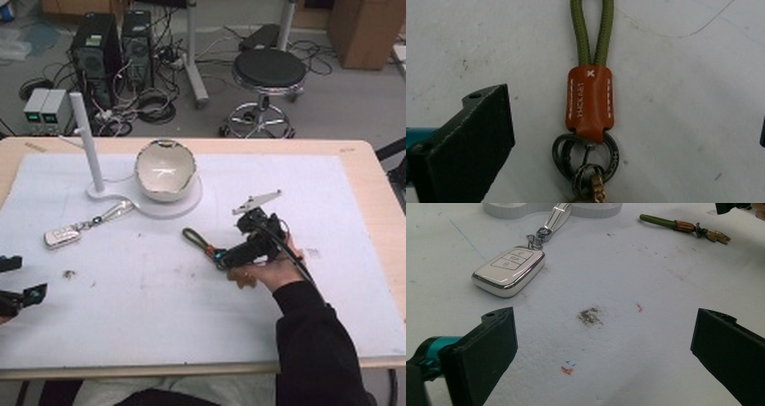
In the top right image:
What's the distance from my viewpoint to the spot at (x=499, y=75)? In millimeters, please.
160mm.
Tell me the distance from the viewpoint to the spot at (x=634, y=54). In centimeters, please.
15.4cm.
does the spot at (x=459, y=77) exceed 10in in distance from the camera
No.
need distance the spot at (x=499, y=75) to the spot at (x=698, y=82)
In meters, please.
0.112m.
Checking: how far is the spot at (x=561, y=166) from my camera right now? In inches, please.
5.3in.
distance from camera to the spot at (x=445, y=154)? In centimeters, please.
6.6cm.
